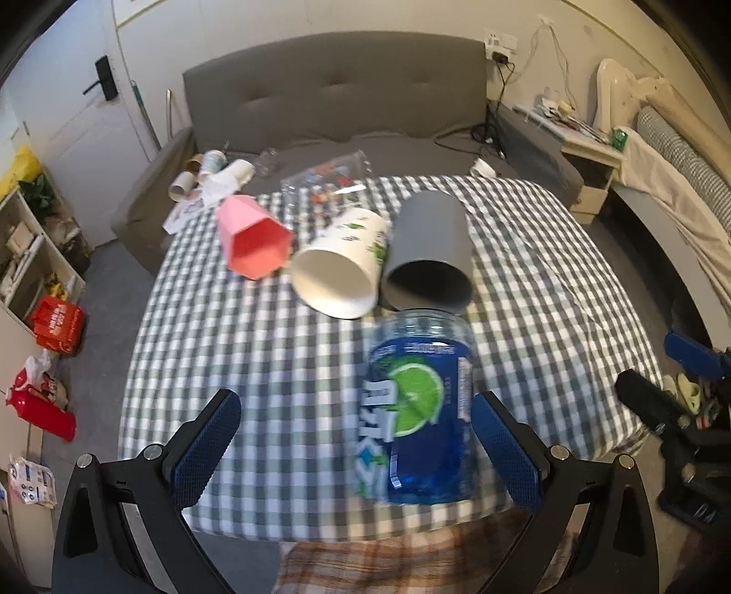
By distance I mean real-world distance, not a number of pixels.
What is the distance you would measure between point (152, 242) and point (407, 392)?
0.860 meters

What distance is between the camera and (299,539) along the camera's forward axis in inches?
5.63

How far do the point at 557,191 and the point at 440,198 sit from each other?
68.8 centimetres

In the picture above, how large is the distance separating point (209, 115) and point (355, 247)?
3.461 feet

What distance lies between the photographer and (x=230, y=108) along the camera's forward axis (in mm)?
757

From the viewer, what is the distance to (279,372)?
0.703 feet

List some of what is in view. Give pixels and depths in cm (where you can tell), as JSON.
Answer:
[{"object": "blue transparent cup", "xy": [418, 411]}, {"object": "gray cup", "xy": [429, 251], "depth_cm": 18.4}]

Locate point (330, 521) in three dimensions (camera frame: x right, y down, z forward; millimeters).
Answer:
(-17, 139, 149)

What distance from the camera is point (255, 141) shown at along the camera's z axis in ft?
2.845

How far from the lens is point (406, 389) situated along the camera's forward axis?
136 mm

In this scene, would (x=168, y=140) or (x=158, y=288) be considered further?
(x=168, y=140)

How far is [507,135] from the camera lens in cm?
75.1

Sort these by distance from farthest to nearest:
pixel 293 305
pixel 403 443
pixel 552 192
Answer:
pixel 552 192
pixel 293 305
pixel 403 443

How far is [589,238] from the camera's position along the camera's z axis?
28.6 centimetres

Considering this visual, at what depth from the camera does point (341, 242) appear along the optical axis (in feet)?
0.647

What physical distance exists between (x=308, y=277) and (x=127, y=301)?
48.82 inches

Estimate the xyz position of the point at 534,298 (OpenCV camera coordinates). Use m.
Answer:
(0.179, -0.015, 0.238)

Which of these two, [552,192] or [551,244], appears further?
[552,192]
